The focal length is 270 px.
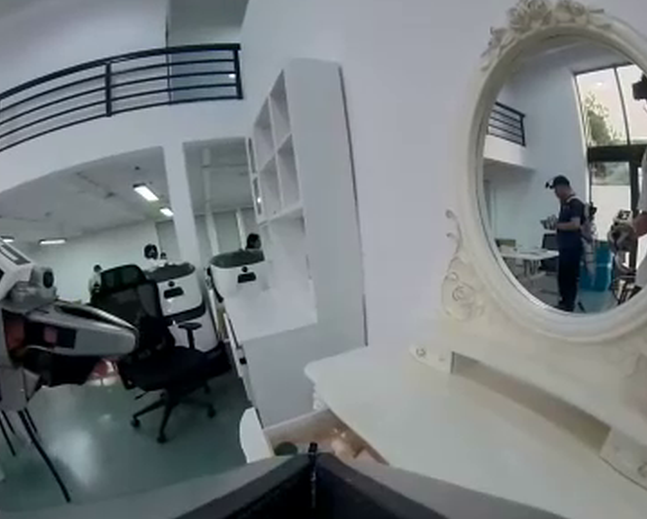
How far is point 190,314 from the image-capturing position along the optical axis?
2210mm

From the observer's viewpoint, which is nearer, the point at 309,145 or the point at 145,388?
the point at 309,145

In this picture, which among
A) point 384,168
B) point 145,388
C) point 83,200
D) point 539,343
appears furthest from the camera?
point 83,200

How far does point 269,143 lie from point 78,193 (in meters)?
3.47

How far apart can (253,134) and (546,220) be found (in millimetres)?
1703

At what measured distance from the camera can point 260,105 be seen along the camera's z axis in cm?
254.2

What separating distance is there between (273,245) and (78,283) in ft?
16.38

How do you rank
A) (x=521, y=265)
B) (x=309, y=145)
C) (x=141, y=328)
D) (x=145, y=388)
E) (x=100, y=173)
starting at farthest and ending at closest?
1. (x=100, y=173)
2. (x=141, y=328)
3. (x=145, y=388)
4. (x=309, y=145)
5. (x=521, y=265)

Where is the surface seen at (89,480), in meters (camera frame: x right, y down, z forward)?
(-1.471, 1.264, 1.006)

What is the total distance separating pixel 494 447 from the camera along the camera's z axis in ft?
1.21

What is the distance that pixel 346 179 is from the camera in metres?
1.21

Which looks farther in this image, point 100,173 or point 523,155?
point 100,173

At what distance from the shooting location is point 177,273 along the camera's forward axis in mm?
2197

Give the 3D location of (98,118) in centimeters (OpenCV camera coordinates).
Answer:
(-247.0, -173.1, 252.2)

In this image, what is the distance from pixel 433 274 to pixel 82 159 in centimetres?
357.1

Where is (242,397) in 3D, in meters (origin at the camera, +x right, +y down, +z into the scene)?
(-0.633, 1.042, 1.876)

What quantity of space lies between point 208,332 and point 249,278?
611 millimetres

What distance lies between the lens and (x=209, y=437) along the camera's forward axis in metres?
1.43

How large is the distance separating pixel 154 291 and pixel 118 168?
2325 mm

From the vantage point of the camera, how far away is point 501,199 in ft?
1.98

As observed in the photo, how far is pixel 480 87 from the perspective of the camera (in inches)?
22.41

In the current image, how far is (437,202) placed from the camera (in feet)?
2.58

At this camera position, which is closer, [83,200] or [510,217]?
[510,217]
